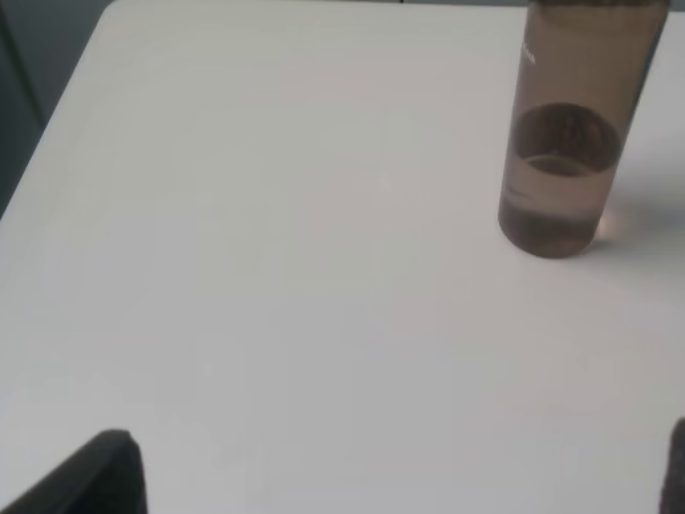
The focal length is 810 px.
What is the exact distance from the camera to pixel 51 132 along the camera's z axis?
563 mm

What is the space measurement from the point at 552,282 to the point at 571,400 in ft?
0.26

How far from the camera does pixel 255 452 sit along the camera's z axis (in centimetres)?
40.5

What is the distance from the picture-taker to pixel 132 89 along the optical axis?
0.59 m

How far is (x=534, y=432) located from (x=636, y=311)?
10.4 centimetres

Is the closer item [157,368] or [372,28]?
[157,368]

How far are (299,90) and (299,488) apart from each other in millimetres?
306

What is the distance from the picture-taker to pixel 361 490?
0.39 m

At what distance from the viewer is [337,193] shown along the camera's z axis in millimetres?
523

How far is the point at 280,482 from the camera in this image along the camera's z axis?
0.39 m

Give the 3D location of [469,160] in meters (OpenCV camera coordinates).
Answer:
(0.086, -0.065, 0.542)

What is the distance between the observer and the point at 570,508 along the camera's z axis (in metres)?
0.38

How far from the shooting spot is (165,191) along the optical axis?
52.5 centimetres

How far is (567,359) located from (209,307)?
0.663ft

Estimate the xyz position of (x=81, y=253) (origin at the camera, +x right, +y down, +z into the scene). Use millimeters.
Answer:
(-156, -2, 492)

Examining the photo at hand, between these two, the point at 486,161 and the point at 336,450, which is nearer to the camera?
the point at 336,450

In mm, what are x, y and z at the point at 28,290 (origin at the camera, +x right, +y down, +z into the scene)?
(-180, 19, 474)

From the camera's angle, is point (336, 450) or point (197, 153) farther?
point (197, 153)

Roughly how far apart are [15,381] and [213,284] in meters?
0.12

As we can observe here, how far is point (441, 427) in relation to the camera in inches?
16.24

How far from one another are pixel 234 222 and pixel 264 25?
0.695 feet
